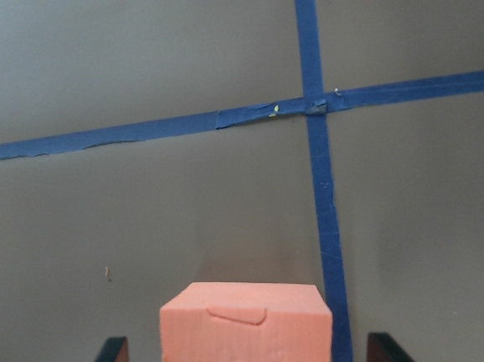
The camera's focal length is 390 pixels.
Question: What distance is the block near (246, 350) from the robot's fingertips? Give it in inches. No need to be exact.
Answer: 1 in

